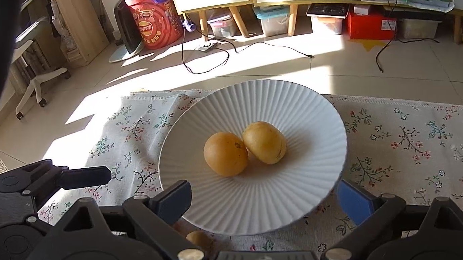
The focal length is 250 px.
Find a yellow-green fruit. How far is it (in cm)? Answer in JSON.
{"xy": [265, 141], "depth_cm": 25.5}
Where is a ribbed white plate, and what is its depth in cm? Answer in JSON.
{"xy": [266, 197], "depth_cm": 24.0}
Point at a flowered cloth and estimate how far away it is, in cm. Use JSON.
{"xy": [418, 152], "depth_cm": 26.2}
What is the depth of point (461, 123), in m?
0.28
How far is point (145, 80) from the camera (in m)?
1.08
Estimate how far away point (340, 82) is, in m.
0.85
